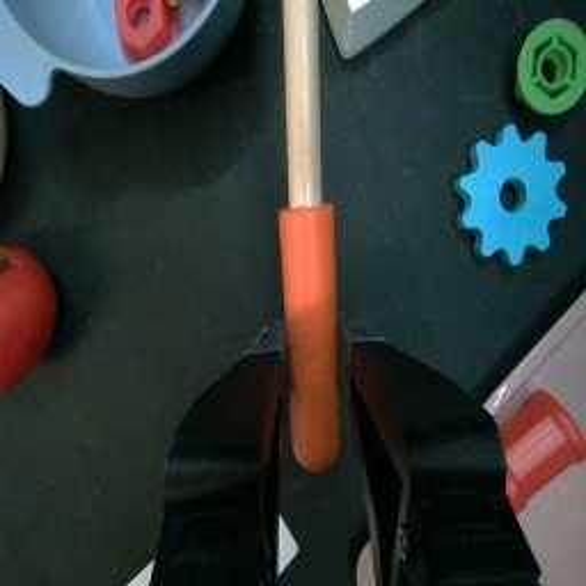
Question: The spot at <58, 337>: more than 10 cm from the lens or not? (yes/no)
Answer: Yes.

